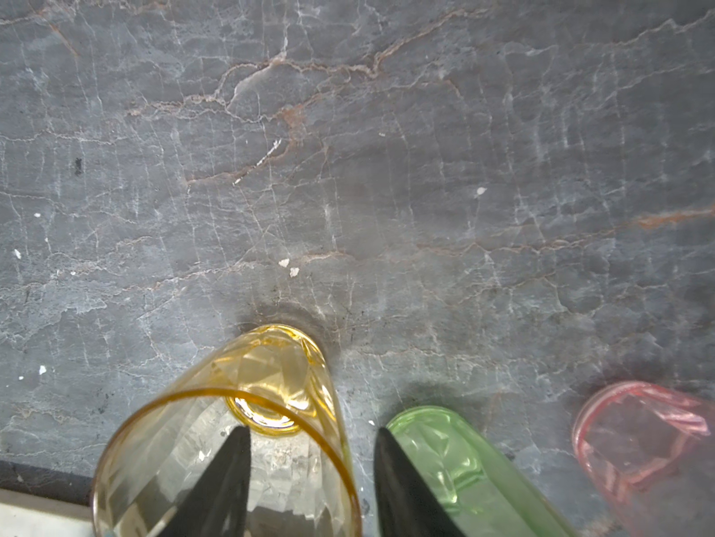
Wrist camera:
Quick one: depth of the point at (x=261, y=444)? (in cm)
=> I'd say 16.9cm.
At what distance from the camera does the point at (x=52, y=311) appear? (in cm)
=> Maybe 15.8cm.
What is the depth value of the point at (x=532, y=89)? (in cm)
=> I'd estimate 16.4cm.
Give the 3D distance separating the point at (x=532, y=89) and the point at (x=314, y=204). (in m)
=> The distance is about 0.120m.
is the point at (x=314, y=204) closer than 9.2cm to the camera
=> No.
